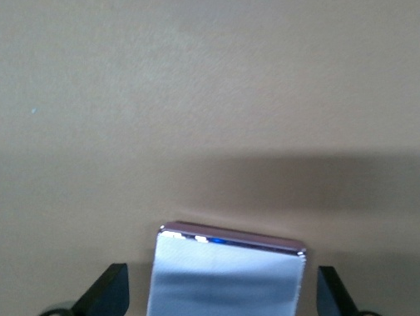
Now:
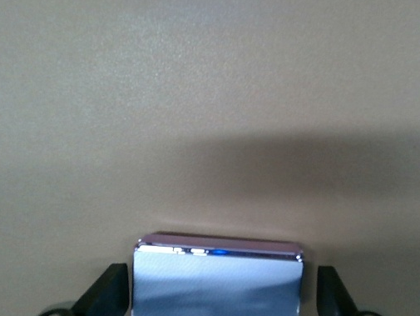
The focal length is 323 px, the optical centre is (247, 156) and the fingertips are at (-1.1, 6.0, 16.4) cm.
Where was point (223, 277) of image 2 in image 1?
[232, 265]
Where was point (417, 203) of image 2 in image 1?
[412, 217]
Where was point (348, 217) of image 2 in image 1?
[348, 224]
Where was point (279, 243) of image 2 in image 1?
[284, 240]
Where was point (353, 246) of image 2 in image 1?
[350, 249]
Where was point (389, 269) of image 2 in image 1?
[383, 273]
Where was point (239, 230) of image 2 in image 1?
[249, 227]
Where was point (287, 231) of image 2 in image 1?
[292, 232]
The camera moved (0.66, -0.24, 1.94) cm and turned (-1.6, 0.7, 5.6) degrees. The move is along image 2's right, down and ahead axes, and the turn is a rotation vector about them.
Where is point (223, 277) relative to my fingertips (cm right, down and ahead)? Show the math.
In image 1: (232, 265)
Lens distortion: small
Corrected for the turn = (232, 265) rotated by (1.6, -0.7, -5.6) degrees = (238, 256)
Disparity in y = 256 - 277 = -21 px
Pixels from centre = 256 - 156 = 100 px
Depth = (focal length * move down - pixels from centre * move ahead) / disparity = (323 * (-0.24) - 100 * 1.94) / (-21) = (-77.52 - 194) / (-21) = -271.52 / (-21) = 12.9 cm
Right of the camera = (x - centre x) * depth / focal length = (223 - 247) * 12.9 / 323 = -1.0 cm
Down from the camera = (y - centre y) * depth / focal length = (277 - 156) * 12.9 / 323 = 4.8 cm
From the fingertips = (right, down, depth) - fingertips = (-1.0, 4.8, 12.9) - (-1.1, 6.0, 16.4) = (0.1, -1.2, -3.5) cm
Between the fingers? maybe
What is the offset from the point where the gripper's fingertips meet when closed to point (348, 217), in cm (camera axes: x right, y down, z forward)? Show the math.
In image 1: (348, 224)
Lens distortion: small
Corrected for the turn = (348, 224) rotated by (1.6, -0.7, -5.6) degrees = (349, 205)
Disparity in y = 205 - 217 = -12 px
Pixels from centre = 205 - 156 = 49 px
Depth = (focal length * move down - pixels from centre * move ahead) / disparity = (323 * (-0.24) - 49 * 1.94) / (-12) = (-77.52 - 95.06) / (-12) = -172.58 / (-12) = 14.4 cm
Right of the camera = (x - centre x) * depth / focal length = (348 - 247) * 14.4 / 323 = 4.5 cm
Down from the camera = (y - centre y) * depth / focal length = (217 - 156) * 14.4 / 323 = 2.7 cm
From the fingertips = (right, down, depth) - fingertips = (4.5, 2.7, 14.4) - (-1.1, 6.0, 16.4) = (5.6, -3.3, -2.0) cm
Between the fingers? no
